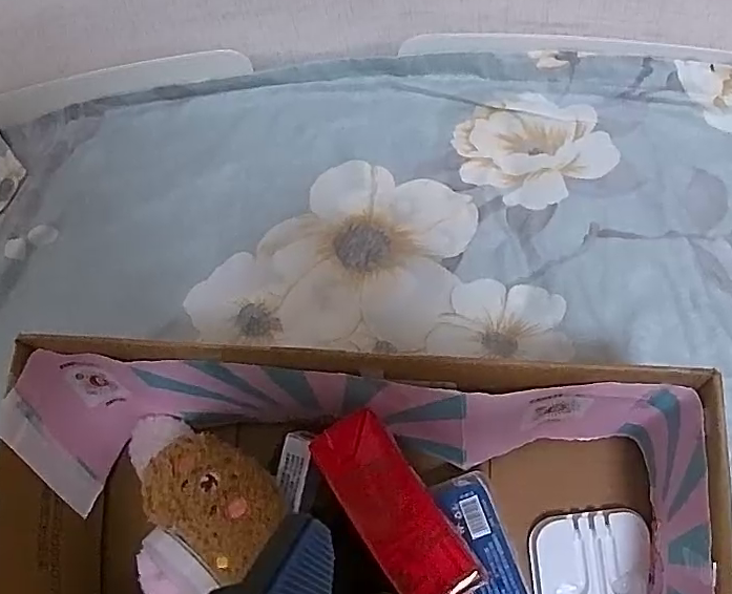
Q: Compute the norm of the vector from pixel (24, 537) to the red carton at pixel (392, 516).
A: 18.3 centimetres
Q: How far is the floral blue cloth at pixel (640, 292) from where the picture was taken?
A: 34.0 centimetres
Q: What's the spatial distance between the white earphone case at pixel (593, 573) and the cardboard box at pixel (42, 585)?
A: 27.4 centimetres
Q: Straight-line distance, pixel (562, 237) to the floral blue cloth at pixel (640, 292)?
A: 5.6 centimetres
